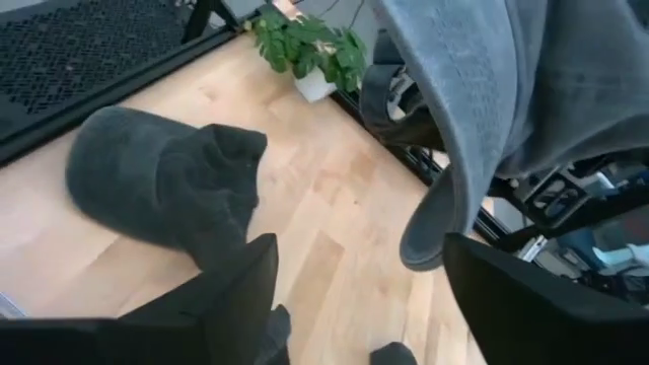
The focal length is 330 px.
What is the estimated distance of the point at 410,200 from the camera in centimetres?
66.2

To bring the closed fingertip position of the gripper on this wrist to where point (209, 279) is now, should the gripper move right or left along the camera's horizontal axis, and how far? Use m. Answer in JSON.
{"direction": "left", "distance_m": 0.036}

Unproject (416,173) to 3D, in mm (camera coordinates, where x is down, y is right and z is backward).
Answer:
(-27, 194, -716)

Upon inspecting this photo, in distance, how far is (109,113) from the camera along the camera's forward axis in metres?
0.346

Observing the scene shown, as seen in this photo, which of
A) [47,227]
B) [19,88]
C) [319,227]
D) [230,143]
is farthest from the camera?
[19,88]

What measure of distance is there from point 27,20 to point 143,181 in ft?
2.098

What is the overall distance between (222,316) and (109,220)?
0.320 m

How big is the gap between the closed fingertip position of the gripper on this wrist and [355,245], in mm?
409

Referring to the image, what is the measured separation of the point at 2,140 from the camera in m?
0.293

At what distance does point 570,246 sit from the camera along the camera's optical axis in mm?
2203

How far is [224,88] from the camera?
50.5cm

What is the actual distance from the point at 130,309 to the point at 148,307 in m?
0.296

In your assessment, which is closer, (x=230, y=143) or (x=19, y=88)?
(x=230, y=143)

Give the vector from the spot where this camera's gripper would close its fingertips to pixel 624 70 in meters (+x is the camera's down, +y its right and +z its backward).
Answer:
(-0.071, 0.123, -0.036)

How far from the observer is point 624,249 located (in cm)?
207.2

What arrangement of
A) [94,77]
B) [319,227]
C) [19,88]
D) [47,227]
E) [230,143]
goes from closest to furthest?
[47,227]
[230,143]
[319,227]
[19,88]
[94,77]

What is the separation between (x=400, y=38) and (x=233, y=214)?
29.4 cm

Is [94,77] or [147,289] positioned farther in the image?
[94,77]

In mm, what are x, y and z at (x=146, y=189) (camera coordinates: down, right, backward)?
(3, -182, -329)

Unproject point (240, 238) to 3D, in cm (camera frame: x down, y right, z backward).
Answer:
(5.6, -9.3, -35.3)

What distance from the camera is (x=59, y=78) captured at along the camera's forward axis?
646 millimetres

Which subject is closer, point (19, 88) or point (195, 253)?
point (195, 253)

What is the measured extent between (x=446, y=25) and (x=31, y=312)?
353 mm

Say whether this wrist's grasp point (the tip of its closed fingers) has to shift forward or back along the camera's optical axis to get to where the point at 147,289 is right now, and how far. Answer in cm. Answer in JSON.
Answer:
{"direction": "forward", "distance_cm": 20.8}

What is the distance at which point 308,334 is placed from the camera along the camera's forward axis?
395mm

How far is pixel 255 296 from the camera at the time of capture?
83 mm

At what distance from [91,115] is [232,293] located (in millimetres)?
360
